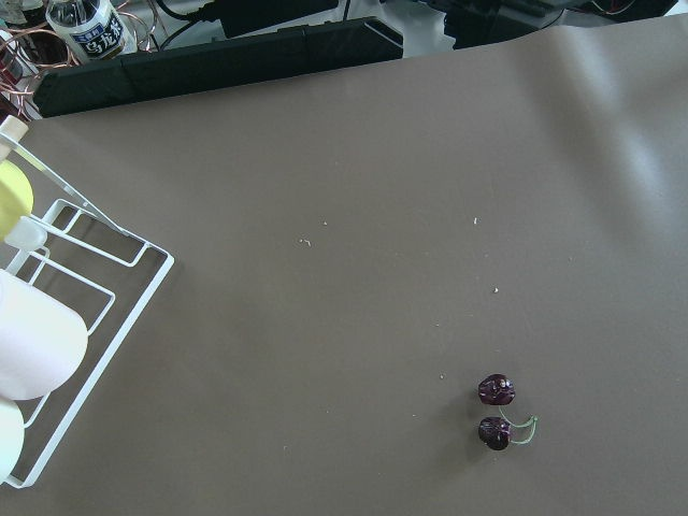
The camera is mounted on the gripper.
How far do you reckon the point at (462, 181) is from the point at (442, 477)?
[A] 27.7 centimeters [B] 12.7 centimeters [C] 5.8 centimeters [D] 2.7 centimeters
[A]
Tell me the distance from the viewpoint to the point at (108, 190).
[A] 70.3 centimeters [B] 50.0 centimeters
[B]
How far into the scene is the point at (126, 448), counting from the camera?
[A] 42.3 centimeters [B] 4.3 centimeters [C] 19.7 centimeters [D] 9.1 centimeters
[A]
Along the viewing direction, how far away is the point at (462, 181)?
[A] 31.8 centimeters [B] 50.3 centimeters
[B]
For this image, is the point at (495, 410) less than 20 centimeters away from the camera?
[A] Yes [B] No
[B]
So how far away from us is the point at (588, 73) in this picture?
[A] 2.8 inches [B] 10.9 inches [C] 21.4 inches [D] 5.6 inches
[C]
